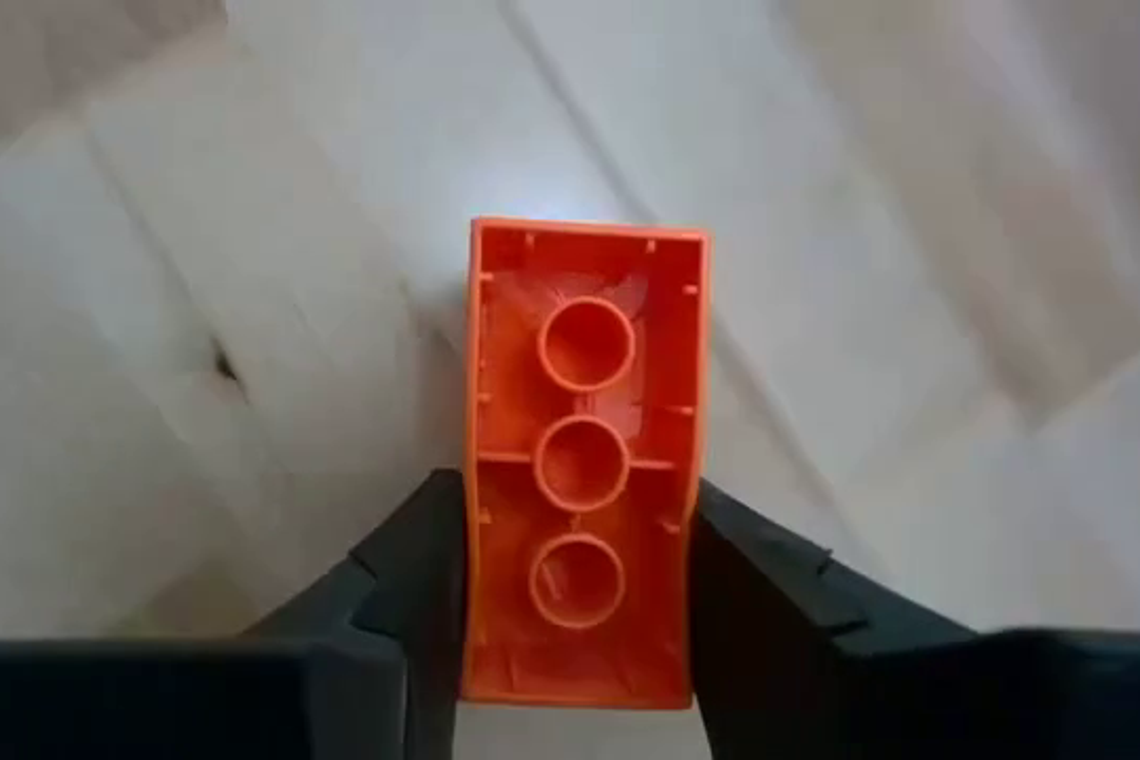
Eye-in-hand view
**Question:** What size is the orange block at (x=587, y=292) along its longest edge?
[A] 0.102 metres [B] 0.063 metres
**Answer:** [B] 0.063 metres

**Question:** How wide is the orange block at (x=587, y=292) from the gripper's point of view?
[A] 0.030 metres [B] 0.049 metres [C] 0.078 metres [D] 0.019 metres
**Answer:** [A] 0.030 metres

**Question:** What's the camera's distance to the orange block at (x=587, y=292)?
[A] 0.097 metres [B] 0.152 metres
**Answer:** [A] 0.097 metres

